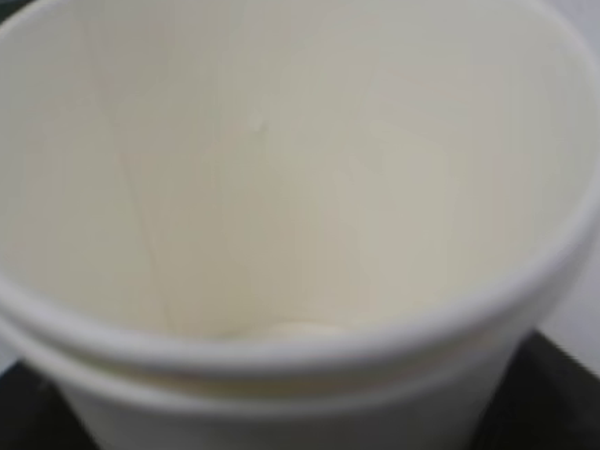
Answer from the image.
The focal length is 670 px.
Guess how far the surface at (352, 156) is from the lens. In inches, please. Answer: 4.8
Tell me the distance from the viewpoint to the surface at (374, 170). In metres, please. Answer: 0.121
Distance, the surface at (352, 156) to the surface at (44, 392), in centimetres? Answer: 6.4
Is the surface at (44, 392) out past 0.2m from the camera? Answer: no
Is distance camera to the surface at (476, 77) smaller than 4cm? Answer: no
